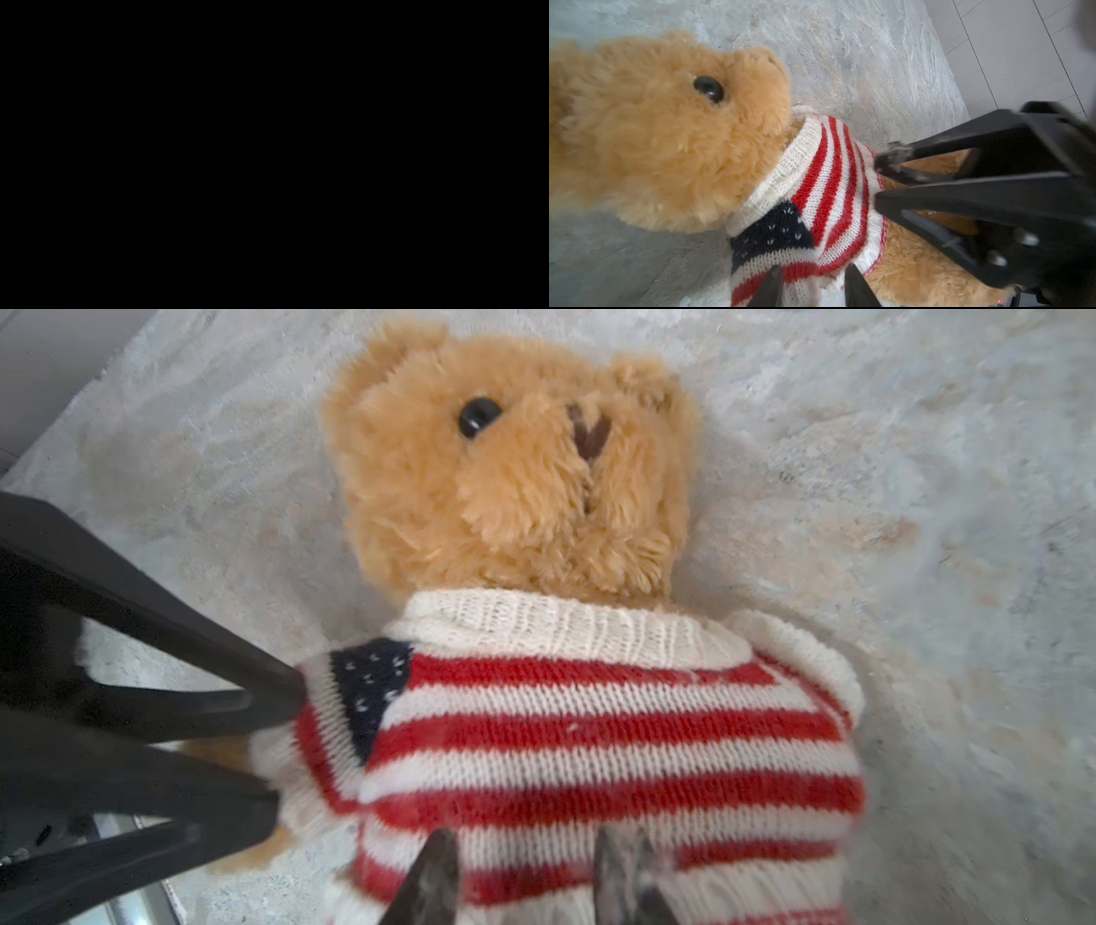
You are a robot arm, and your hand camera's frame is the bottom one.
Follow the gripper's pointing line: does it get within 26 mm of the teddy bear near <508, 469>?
No.
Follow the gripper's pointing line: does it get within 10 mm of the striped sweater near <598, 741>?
No.
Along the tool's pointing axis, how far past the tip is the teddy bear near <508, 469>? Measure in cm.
Depth-wise, along the approach, the teddy bear near <508, 469> lies in front of the fingers by 7.1 cm.
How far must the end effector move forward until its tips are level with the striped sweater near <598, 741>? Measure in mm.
Ignoring sideways offset, the striped sweater near <598, 741> is ahead of the fingertips along the gripper's axis by 26 mm.
